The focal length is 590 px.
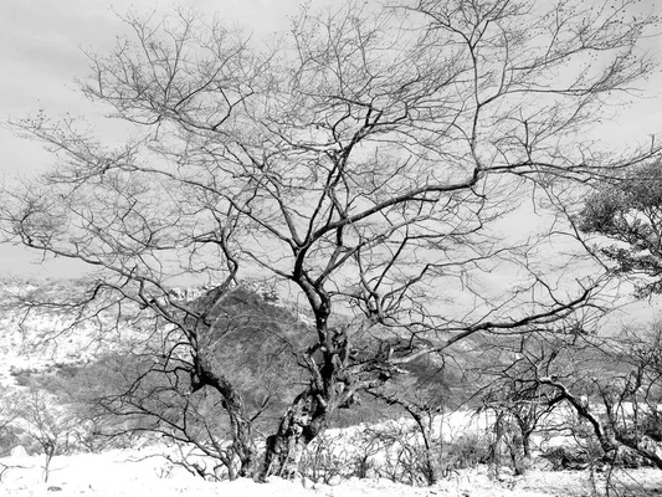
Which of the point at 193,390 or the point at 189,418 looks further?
the point at 189,418

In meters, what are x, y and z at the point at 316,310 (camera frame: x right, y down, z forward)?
(-0.18, 0.73, 6.96)

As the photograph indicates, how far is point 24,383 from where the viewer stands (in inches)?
833

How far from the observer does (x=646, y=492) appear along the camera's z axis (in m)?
6.70

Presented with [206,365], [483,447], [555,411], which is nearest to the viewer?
[206,365]

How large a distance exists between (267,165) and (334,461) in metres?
4.62

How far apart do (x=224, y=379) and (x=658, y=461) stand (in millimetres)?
4592

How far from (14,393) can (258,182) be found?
15.8 metres

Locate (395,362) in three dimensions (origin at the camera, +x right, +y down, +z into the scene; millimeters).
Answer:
(714, 1257, 6528)

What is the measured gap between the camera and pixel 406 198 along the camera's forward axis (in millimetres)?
6272

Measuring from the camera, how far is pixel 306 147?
6.36 meters

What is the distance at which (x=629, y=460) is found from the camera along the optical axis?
21.8 ft

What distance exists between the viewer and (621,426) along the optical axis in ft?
30.4

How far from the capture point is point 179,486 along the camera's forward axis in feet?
18.0

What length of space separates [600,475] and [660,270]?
19.4 feet

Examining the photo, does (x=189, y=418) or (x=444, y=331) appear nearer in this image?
(x=444, y=331)

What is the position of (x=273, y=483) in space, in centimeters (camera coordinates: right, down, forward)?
(-55, 228, 570)

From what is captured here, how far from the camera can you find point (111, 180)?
296 inches

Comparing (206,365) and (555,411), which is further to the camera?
(555,411)

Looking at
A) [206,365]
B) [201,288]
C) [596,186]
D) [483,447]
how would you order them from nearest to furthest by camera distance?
[596,186] < [206,365] < [201,288] < [483,447]

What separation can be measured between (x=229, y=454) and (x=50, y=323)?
22.9m

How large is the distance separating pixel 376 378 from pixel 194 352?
2250 millimetres

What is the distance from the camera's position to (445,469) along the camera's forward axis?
9334 millimetres
